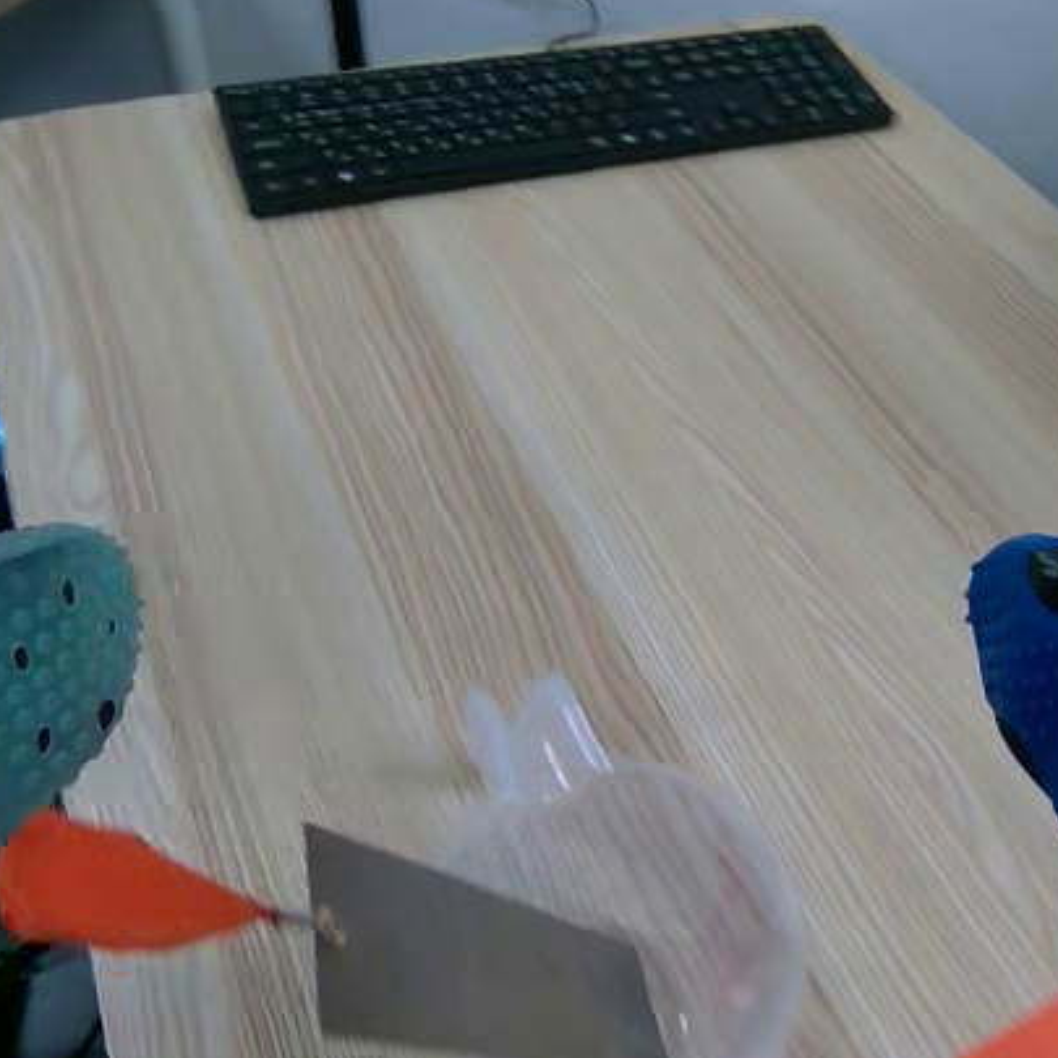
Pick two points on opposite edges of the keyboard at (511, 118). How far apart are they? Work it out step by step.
Real span ≈ 40.7 cm
Edge pixels: (230, 155), (859, 73)
Span in the image = sqrt((859 - 230)^2 + (155 - 73)^2) = 634 px
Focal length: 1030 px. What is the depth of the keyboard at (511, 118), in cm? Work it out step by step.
Depth = focal length * real span / span in the image = 1030 * 40.7 / 634 = 66.1 cm
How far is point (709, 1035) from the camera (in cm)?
31.3
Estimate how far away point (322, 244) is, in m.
0.542
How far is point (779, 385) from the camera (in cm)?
50.2
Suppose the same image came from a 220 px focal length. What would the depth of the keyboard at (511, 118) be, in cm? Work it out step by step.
Depth = focal length * real span / span in the image = 220 * 40.7 / 634 = 14.1 cm
